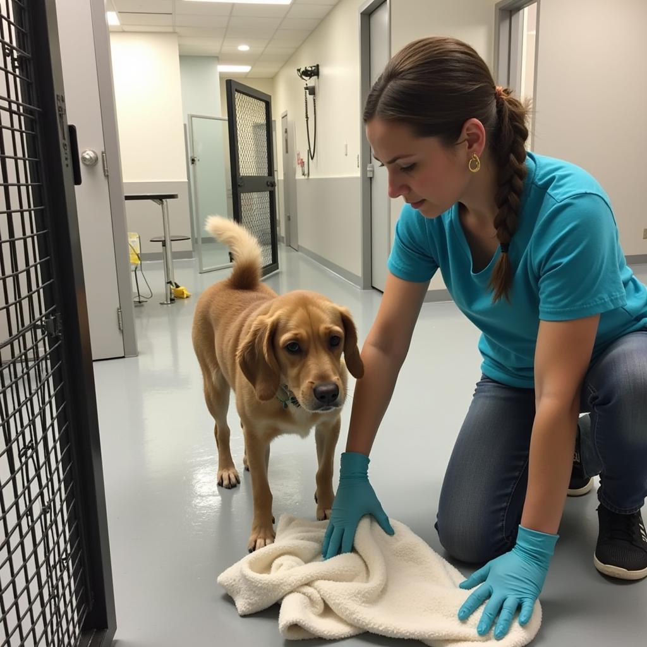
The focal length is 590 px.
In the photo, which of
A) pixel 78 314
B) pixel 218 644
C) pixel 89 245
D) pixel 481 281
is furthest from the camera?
pixel 89 245

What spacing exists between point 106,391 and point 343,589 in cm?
187

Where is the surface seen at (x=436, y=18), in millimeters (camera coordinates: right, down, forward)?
(816, -2192, 4242)

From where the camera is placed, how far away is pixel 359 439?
4.82ft

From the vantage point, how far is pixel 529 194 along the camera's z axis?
4.10ft

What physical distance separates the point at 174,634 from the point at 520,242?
3.54 ft

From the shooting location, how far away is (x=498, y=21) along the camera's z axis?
4.23 m

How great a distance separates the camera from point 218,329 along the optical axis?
177 centimetres

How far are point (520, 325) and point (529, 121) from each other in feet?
1.49

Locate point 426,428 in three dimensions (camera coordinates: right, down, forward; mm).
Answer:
(384, 391, 2195)

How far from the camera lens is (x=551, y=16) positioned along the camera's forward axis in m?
4.34

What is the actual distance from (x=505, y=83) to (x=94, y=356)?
353 centimetres

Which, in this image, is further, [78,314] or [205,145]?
[205,145]

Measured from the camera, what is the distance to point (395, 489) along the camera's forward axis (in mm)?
1753

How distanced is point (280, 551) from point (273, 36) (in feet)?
25.1

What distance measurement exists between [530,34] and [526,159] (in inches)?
231

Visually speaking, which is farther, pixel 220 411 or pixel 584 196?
pixel 220 411

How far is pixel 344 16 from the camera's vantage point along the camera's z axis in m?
5.65

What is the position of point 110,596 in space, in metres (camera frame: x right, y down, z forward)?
(-0.41, 0.53, 1.14)

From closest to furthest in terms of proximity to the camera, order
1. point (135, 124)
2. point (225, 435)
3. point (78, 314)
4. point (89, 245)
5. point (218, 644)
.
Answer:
point (78, 314) → point (218, 644) → point (225, 435) → point (89, 245) → point (135, 124)

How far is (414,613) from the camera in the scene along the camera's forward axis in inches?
46.0

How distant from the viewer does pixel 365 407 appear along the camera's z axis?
1469 millimetres

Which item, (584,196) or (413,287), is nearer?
(584,196)
